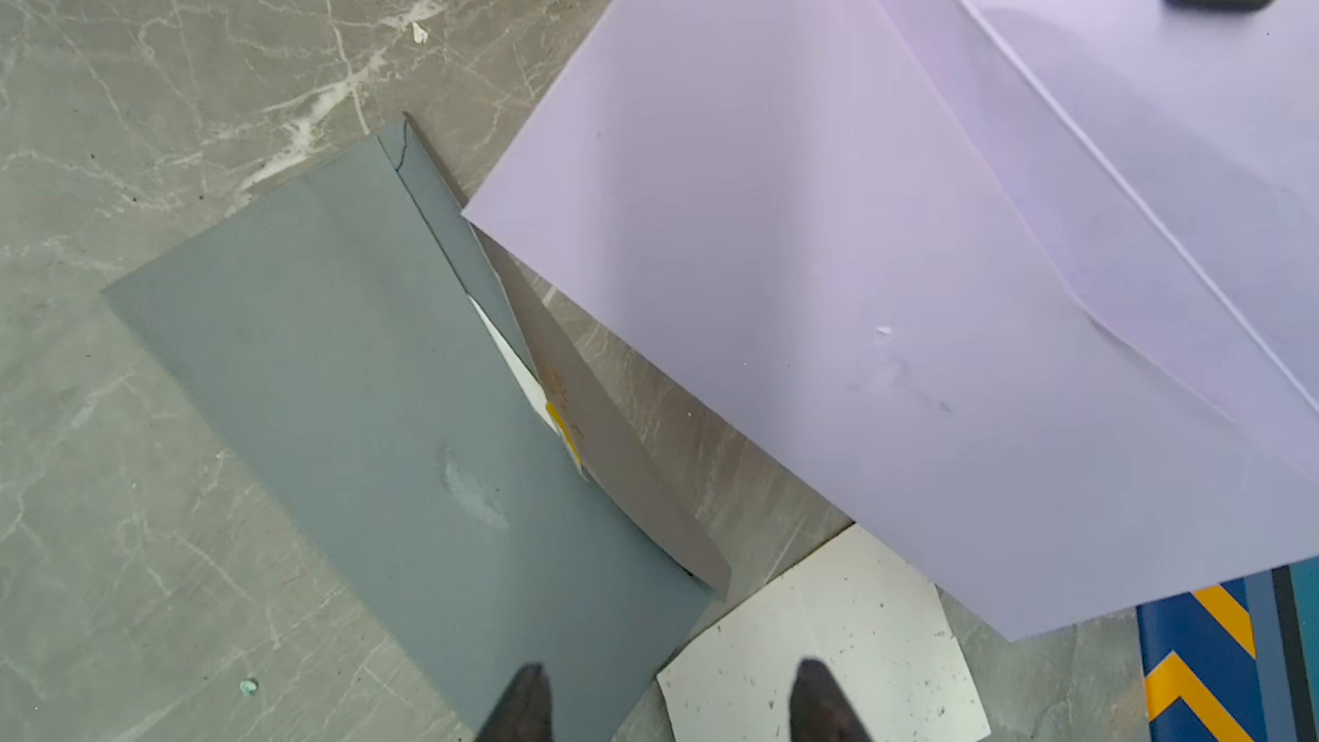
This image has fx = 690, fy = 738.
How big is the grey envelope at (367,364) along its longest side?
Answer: 8.7 inches
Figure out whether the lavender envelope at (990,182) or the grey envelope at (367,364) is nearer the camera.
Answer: The lavender envelope
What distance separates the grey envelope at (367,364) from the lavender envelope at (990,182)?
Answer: 7.9 inches
